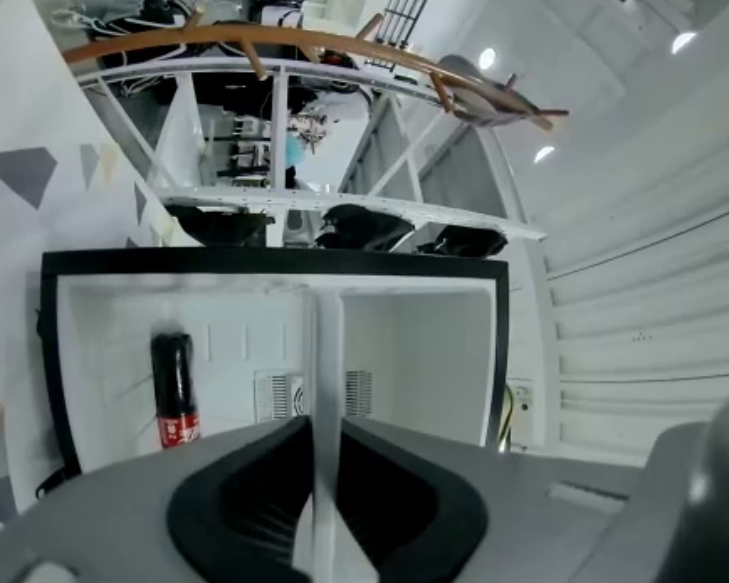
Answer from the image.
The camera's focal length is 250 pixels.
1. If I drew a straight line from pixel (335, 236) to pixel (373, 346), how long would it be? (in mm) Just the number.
399
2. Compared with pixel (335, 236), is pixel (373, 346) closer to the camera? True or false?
true
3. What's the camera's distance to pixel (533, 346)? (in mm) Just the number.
1704
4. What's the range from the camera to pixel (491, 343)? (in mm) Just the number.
268
